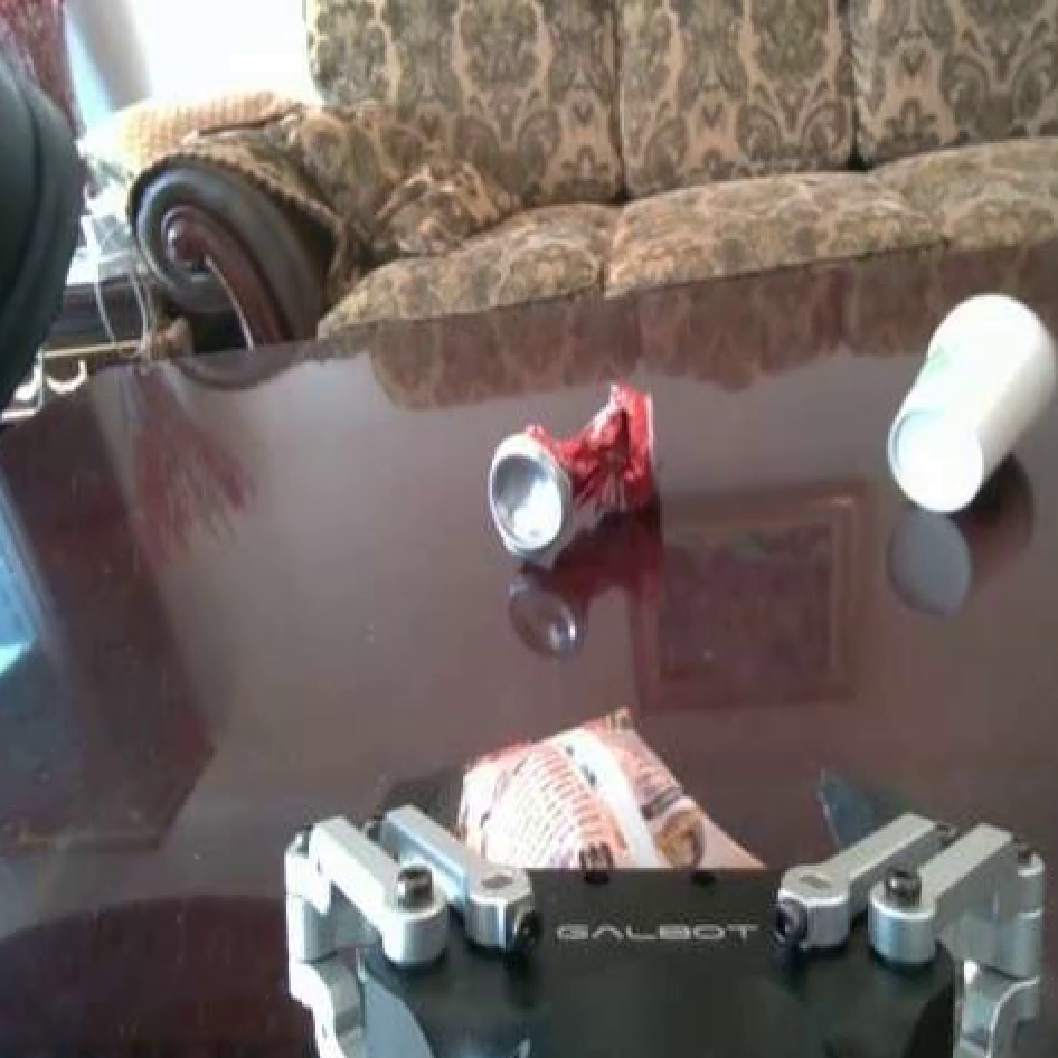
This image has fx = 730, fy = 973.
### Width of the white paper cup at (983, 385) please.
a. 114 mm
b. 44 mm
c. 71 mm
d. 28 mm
c. 71 mm

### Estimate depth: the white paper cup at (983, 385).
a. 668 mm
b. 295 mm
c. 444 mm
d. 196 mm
c. 444 mm

